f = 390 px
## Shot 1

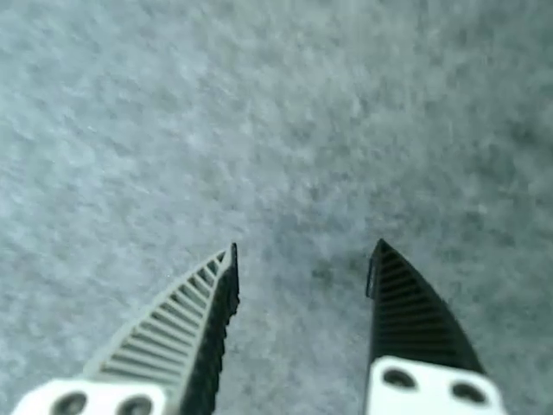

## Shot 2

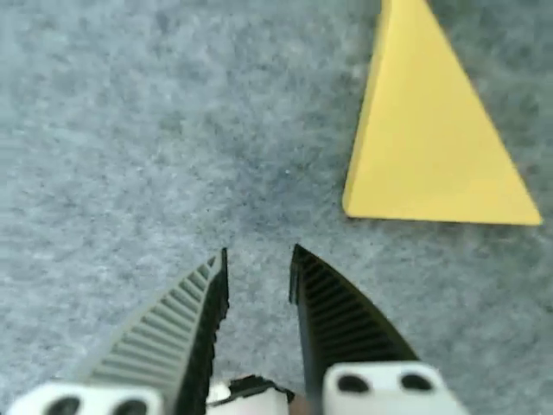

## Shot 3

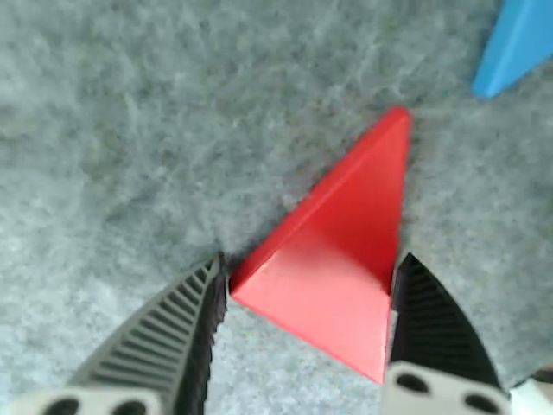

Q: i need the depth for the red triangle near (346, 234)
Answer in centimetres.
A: 10.1 cm
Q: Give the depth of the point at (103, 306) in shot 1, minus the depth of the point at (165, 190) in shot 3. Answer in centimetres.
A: 3.8 cm
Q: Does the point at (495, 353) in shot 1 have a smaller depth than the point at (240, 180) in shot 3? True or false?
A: False
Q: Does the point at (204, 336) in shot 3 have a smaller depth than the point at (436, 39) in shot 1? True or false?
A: True
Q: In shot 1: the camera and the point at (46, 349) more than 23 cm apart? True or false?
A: False
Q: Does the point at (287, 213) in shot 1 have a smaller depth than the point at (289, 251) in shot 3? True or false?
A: False
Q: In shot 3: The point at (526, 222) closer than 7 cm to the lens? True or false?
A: False
